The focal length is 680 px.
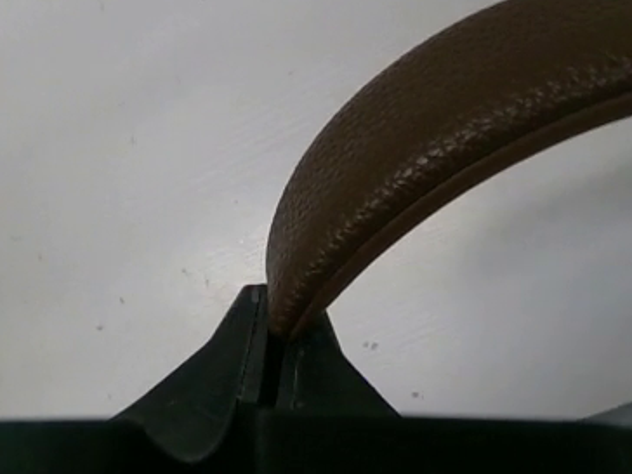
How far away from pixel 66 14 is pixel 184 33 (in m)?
0.094

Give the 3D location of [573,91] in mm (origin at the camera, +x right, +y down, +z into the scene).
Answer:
(34, -19, 91)

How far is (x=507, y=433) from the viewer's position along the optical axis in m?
0.034

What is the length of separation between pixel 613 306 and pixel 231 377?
348 mm

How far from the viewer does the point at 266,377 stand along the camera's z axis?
0.105 metres

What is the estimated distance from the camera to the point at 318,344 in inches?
4.32

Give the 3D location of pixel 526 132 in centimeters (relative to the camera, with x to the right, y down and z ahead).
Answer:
(2.9, -1.4, 9.3)

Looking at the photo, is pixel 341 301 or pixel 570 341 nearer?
pixel 570 341

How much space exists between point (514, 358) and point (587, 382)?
0.043 m

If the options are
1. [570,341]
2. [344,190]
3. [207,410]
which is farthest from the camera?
[570,341]

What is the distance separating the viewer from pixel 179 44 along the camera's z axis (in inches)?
17.97

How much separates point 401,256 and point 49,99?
27.3cm

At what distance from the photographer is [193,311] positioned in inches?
17.94

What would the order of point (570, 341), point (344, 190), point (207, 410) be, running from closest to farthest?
point (207, 410)
point (344, 190)
point (570, 341)

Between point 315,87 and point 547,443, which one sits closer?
point 547,443

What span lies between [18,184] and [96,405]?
167 millimetres

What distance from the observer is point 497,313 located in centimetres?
40.7

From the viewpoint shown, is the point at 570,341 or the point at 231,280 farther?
the point at 231,280

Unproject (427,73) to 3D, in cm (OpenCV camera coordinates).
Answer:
(1.8, -2.6, 10.7)

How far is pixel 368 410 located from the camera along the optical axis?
83 millimetres

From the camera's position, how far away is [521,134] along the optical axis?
0.307ft

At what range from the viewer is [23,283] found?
48.8 cm

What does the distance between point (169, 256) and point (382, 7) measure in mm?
213
